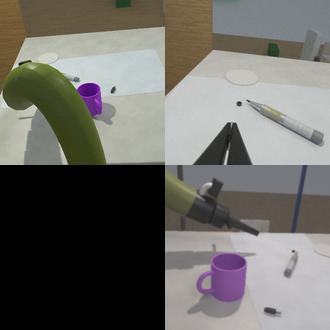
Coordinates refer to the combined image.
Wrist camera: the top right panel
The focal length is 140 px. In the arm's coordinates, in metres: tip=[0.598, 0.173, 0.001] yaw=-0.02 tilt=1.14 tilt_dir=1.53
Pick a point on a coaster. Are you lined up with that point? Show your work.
Coaster: pixel (241, 77)
Going straight down, the gripper lands at: (229, 164)
Offset right in the image ≈ 0.009 m
Offset up in the image ≈ 0.225 m
Image right, in the arm's axes = (cos(yaw), sin(yaw)) = (cos(-0.02), sin(-0.02)) = (1.000, -0.020)
Image up, in the arm's axes = (-sin(yaw), cos(yaw)) = (0.020, 1.000)
Move = offset right × image right + offset up × image up = 0.009 × (1.000, -0.020) + 0.225 × (0.020, 1.000) = (0.013, 0.225) m
New position = tip + move = (0.598, 0.173) + (0.013, 0.225) = (0.611, 0.398) m
Distance to move = √(0.013² + 0.225²) = 0.225 m
Lined up (within 0.02 m)? 0.225 ≥ 0.02, so no
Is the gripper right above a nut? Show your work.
Nut: pixel (239, 103)
Going straight down, the gripper lands at: (229, 164)
Offset right in the image ≈ 0.007 m
Offset up in the image ≈ 0.113 m
Image right, in the arm's axes = (cos(yaw), sin(yaw)) = (cos(-0.02), sin(-0.02)) = (1.000, -0.020)
Image up, in the arm's axes = (-sin(yaw), cos(yaw)) = (0.020, 1.000)
Move = offset right × image right + offset up × image up = 0.007 × (1.000, -0.020) + 0.113 × (0.020, 1.000) = (0.009, 0.113) m
New position = tip + move = (0.598, 0.173) + (0.009, 0.113) = (0.607, 0.286) m
Distance to move = √(0.009² + 0.113²) = 0.113 m
Lined up (within 0.02 m)? 0.113 ≥ 0.02, so no
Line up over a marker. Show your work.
Marker: pixel (289, 122)
Going straight down, the gripper lands at: (229, 164)
Offset right in the image ≈ 0.090 m
Offset up in the image ≈ 0.066 m
Image right, in the arm's axes = (cos(yaw), sin(yaw)) = (cos(-0.02), sin(-0.02)) = (1.000, -0.020)
Image up, in the arm's axes = (-sin(yaw), cos(yaw)) = (0.020, 1.000)
Move = offset right × image right + offset up × image up = 0.090 × (1.000, -0.020) + 0.066 × (0.020, 1.000) = (0.091, 0.064) m
New position = tip + move = (0.598, 0.173) + (0.091, 0.064) = (0.689, 0.237) m
Distance to move = √(0.091² + 0.064²) = 0.111 m
Lined up before moving (within 0.02 m)? 0.111 ≥ 0.02, so no
